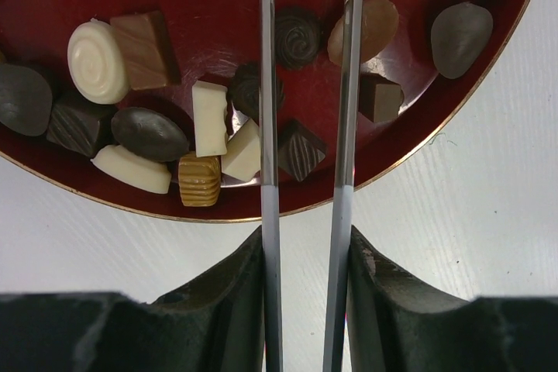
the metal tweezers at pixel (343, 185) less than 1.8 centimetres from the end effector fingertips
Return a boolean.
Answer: false
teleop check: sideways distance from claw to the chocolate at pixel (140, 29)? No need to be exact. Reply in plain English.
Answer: 8 centimetres to the left, roughly.
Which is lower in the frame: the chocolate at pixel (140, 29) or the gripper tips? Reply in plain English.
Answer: In the frame, the gripper tips appear lower than the chocolate at pixel (140, 29).
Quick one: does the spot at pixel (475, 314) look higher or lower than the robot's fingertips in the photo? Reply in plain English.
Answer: The spot at pixel (475, 314) is lower in the photo.
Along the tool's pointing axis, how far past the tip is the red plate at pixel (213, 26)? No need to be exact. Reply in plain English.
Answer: Something like 9 centimetres.
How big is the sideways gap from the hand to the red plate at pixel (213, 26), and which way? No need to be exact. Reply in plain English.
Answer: Best guess: 5 centimetres to the left.
